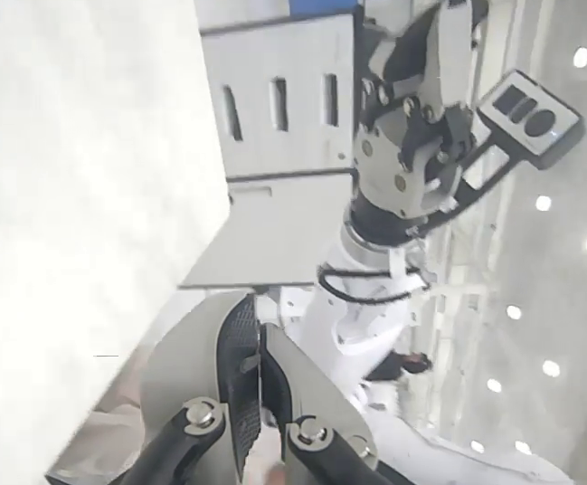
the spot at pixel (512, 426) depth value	4483 millimeters.
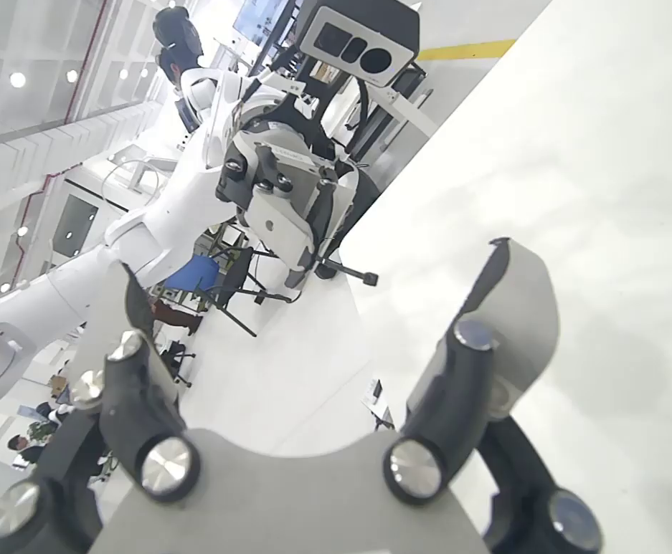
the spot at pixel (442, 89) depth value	1953 millimeters.
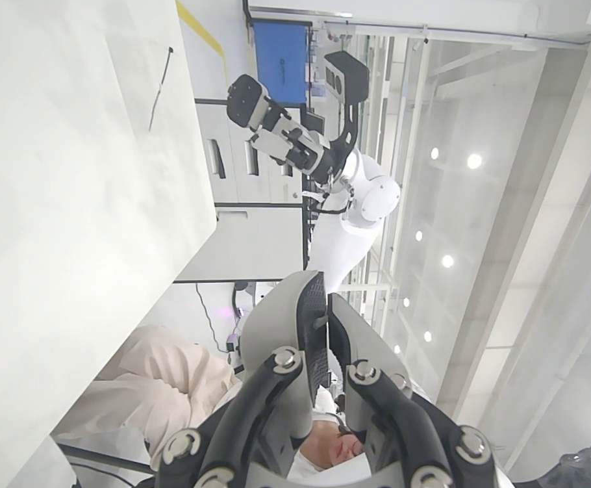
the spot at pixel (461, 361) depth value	3572 millimeters.
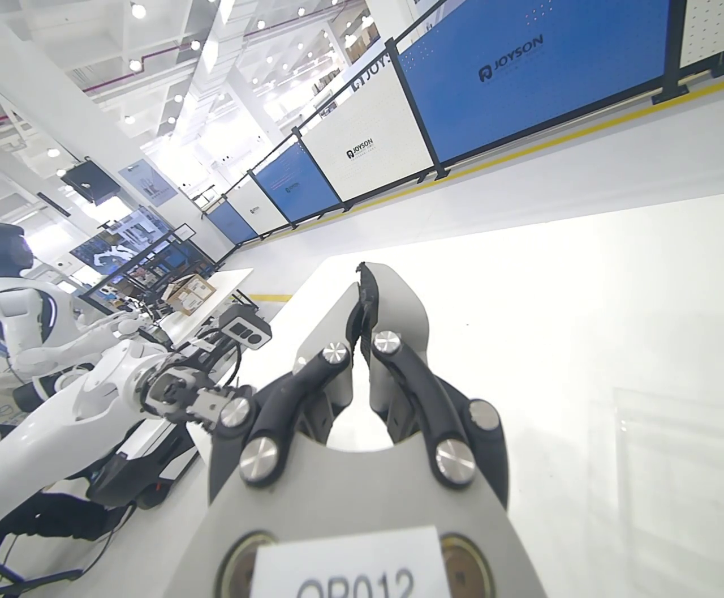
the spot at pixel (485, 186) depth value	1876 millimeters.
